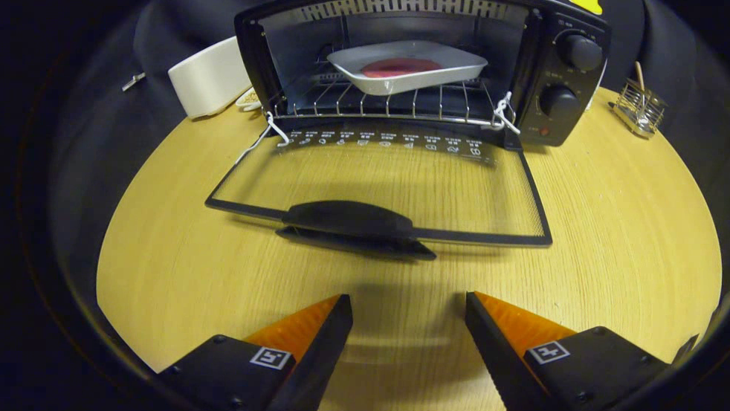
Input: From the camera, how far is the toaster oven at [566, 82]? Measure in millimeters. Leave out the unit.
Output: 125
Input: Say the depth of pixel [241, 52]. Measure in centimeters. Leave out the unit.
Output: 17.0
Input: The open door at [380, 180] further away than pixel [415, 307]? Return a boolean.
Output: true
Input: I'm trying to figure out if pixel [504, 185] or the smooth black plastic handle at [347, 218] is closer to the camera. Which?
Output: smooth black plastic handle at [347, 218]
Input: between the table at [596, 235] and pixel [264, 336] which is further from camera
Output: table at [596, 235]
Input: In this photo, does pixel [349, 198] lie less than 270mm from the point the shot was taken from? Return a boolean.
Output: true
